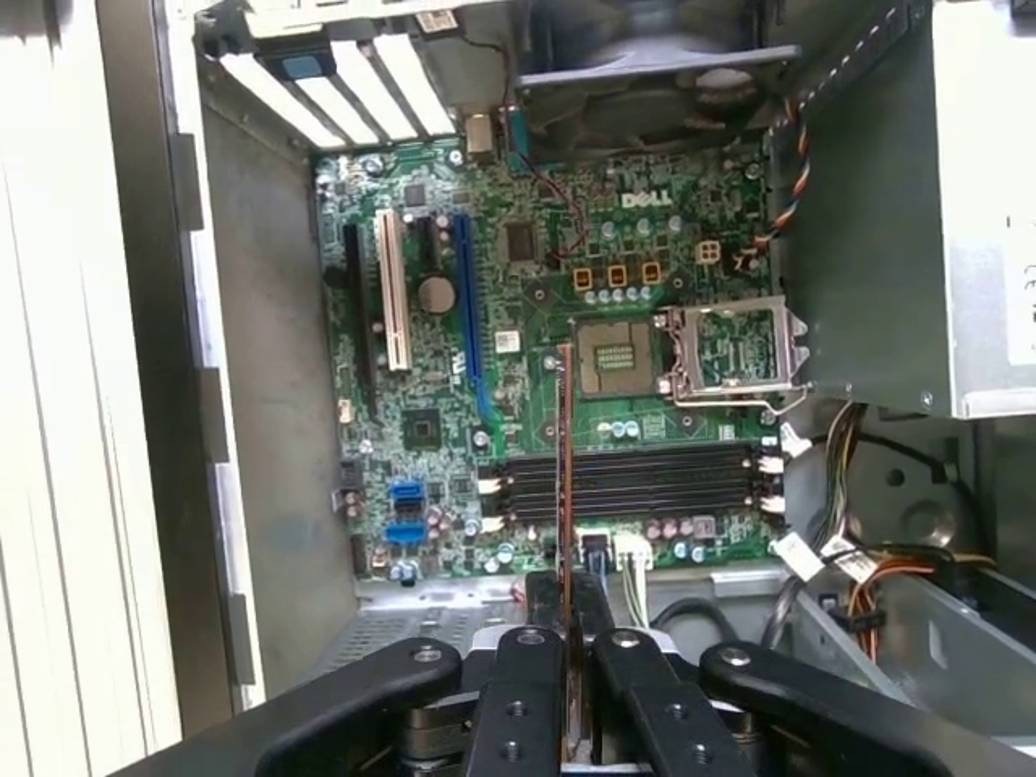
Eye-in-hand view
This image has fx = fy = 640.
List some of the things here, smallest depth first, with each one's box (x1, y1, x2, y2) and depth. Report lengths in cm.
- black cooling fan: [518, 0, 800, 160], 20.5 cm
- green motherboard: [316, 141, 775, 580], 35.3 cm

